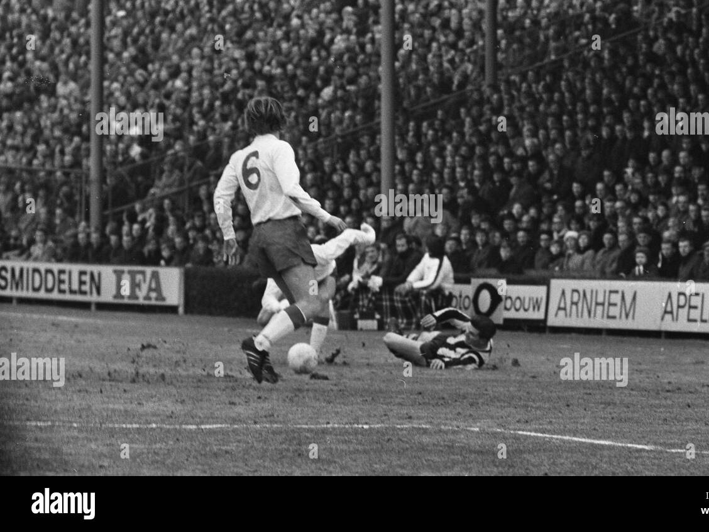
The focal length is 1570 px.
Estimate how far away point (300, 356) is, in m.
13.516
